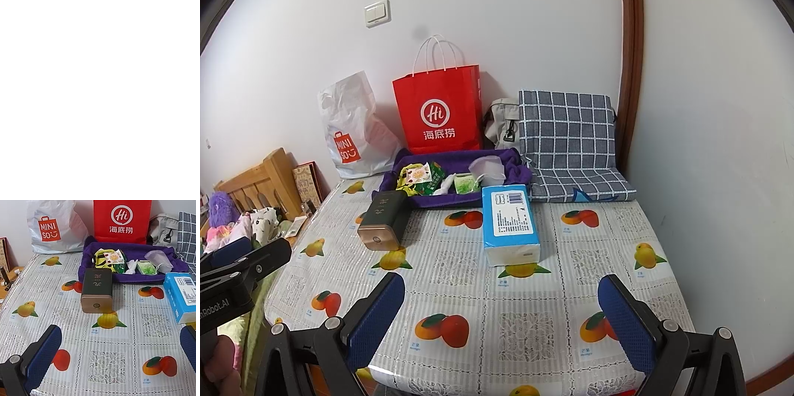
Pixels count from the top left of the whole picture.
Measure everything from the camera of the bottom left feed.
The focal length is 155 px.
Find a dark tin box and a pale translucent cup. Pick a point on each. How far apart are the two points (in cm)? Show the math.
Dark tin box: pixel (96, 293), depth ≈ 38.0 cm
Pale translucent cup: pixel (160, 259), depth ≈ 54.0 cm
Offset in the image plane ≈ 23.1 cm
Depth offset = 54.0 - 38.0 = 16.0 cm
Total distance = √(offset in the image plane² + depth offset²) = √(23.1² + 16.0²) = 28.1 cm
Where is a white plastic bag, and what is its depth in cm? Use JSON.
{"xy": [53, 217], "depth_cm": 47.2}
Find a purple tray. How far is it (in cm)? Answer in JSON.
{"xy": [127, 278], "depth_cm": 48.4}
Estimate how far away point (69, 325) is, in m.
0.370
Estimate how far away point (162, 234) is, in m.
0.638
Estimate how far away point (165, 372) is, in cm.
29.7
